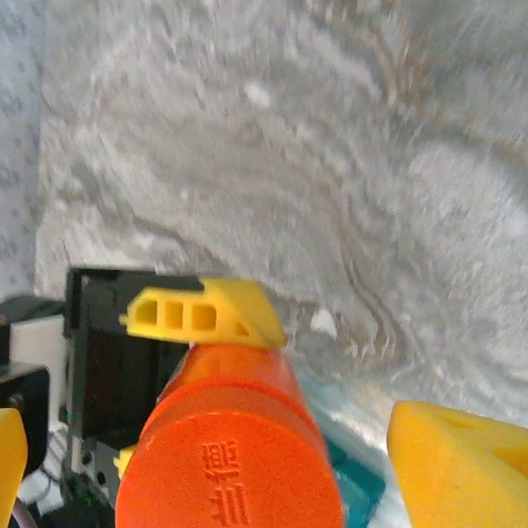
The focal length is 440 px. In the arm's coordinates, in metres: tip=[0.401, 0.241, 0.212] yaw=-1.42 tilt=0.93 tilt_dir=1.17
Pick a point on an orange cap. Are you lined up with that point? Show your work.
Orange cap: at (230, 452)
Spot straight below the gripper: (208, 425)
Offset right in the picture ~ 0.004 m
Offset up in the picture ~ -0.007 m
Picture right, in the arm's axes = (cos(yaw), sin(yaw)) = (cos(-1.42), sin(-1.42)) = (0.150, -0.989)
Picture up, in the arm's axes = (-sin(yaw), cos(yaw)) = (0.989, 0.150)
Move = offset right * picture right + offset up * picture up = 0.004 * (0.150, -0.989) + (-0.007) * (0.989, 0.150) = (-0.006, -0.005) m
Goal = tip + move = (0.401, 0.241) + (-0.006, -0.005) = (0.395, 0.236) m
Distance to move = sqrt((-0.006)**2 + (-0.005)**2) = 0.008 m
Lined up (within 0.02 m)? 0.008 < 0.02, so yes
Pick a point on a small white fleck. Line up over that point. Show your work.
Small white fleck: at (322, 319)
Spot straight below the gripper: (208, 425)
Offset right in the picture ~ -0.102 m (measured in the arm's xy plane; from this camera angle, the point appears right of the landing spot)
Offset up in the picture ~ -0.008 m (measured in the arm's xy plane; from this camera angle, the point appears above the landing spot)
Picture right, in the arm's axes = (cos(yaw), sin(yaw)) = (cos(-1.42), sin(-1.42)) = (0.150, -0.989)
Picture up, in the arm's axes = (-sin(yaw), cos(yaw)) = (0.989, 0.150)
Move = offset right * picture right + offset up * picture up = -0.102 * (0.150, -0.989) + (-0.008) * (0.989, 0.150) = (-0.023, 0.100) m
Goal = tip + move = (0.401, 0.241) + (-0.023, 0.100) = (0.378, 0.341) m
Distance to move = sqrt((-0.023)**2 + 0.100**2) = 0.103 m
Lined up to begin with (within 0.02 m)? 0.103 >= 0.02, so no
